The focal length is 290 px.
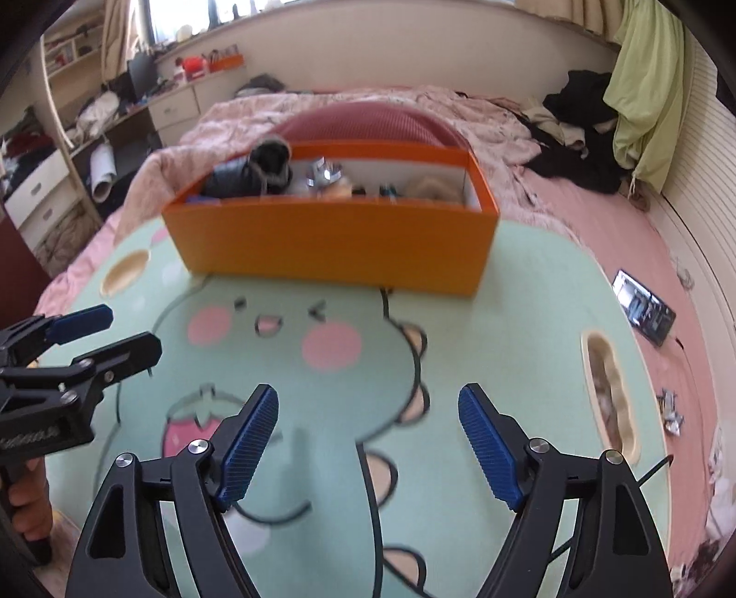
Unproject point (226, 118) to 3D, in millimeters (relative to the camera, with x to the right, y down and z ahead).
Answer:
(-444, -577, 691)

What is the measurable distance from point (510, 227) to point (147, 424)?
34.6 cm

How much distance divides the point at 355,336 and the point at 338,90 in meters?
1.391

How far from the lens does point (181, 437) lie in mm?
125

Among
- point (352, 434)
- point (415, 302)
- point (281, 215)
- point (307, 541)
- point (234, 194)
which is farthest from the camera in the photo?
point (234, 194)

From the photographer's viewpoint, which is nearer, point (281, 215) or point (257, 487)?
point (257, 487)

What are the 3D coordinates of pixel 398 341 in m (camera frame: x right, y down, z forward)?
(0.018, 0.025, 0.169)

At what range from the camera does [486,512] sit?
0.325 ft

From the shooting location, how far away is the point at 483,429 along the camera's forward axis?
8.5cm

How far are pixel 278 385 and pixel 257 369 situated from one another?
0.058 feet

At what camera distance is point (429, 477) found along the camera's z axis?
0.115m

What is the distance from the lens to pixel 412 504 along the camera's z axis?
0.106 metres

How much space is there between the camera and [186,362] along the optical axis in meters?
0.160

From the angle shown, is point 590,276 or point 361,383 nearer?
point 361,383

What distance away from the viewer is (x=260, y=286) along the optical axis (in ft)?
0.671

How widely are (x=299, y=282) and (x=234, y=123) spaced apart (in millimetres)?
744

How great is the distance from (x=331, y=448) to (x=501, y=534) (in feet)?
0.319

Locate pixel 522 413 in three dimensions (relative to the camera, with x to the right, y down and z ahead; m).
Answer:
(0.086, 0.063, 0.133)

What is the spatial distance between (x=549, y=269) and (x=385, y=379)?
0.175 metres

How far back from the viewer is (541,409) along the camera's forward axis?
13.3 cm

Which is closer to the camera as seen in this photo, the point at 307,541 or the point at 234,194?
the point at 307,541

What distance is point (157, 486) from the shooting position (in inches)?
1.96

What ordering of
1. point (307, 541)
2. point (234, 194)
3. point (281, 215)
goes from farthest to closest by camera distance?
point (234, 194)
point (281, 215)
point (307, 541)
